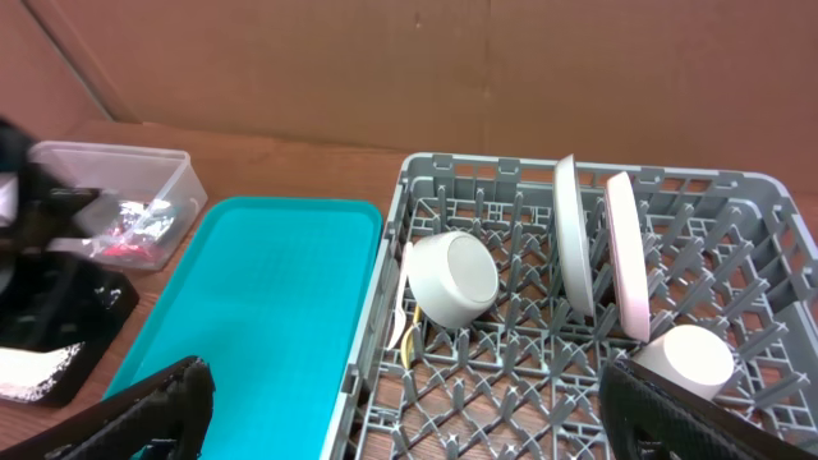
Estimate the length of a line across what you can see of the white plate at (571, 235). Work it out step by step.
Actual size ≈ 15.7 cm
Edge pixels: (564, 158), (579, 311)
Size in the image = √((579 - 564)² + (311 - 158)²) = 154 px
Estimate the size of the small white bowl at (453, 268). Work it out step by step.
Actual size ≈ 10.6 cm
Edge pixels: (442, 234), (465, 325)
Size in the image = √((465 - 442)² + (325 - 234)²) = 94 px
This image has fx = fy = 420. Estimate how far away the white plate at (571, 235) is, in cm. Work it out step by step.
Depth = focal length × actual size / size in the image = 420 × 15.7 / 154 = 42.8 cm
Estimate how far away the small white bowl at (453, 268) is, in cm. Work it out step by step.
Depth = focal length × actual size / size in the image = 420 × 10.6 / 94 = 47.4 cm
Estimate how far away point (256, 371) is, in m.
0.527
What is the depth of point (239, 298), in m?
0.600
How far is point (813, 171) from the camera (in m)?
0.598
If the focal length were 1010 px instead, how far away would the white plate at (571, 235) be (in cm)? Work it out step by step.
Depth = focal length × actual size / size in the image = 1010 × 15.7 / 154 = 103.0 cm
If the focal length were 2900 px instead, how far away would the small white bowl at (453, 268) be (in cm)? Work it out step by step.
Depth = focal length × actual size / size in the image = 2900 × 10.6 / 94 = 327.0 cm
